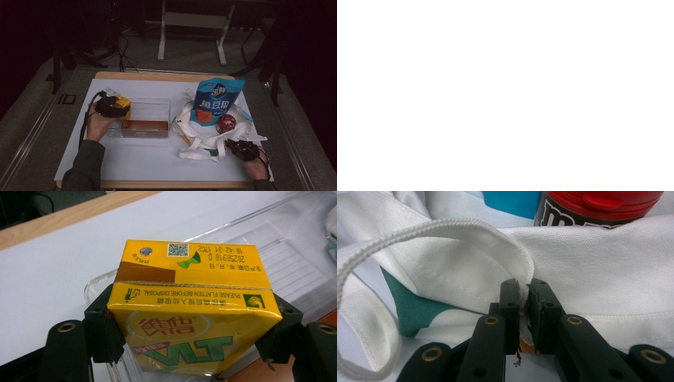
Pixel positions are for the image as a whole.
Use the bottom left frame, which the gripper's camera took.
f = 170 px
Question: Can you estimate how far the yellow drink carton at 191,311 is from the point at 118,250?
Answer: approximately 21.0 centimeters

Question: Give me the range from the camera to the yellow drink carton at 191,311.
Answer: approximately 6.5 centimeters

Question: Check whether the distance from the camera to the point at 281,346 exceeds 4 centimeters.
Answer: yep

Question: What is the direct line distance between the point at 257,331 and the point at 155,205?
Answer: approximately 27.4 centimeters

Question: Can you tell how far the point at 155,205 is from the camera?
Answer: approximately 29.1 centimeters

Question: Is the point at 225,240 further away from the camera than the point at 257,331?
Answer: yep

Question: If I'm looking through this camera, how far away is the point at 118,250?
Answer: approximately 24.8 centimeters

Question: So how far is the point at 225,240 from the point at 259,238?
Answer: approximately 4.8 centimeters

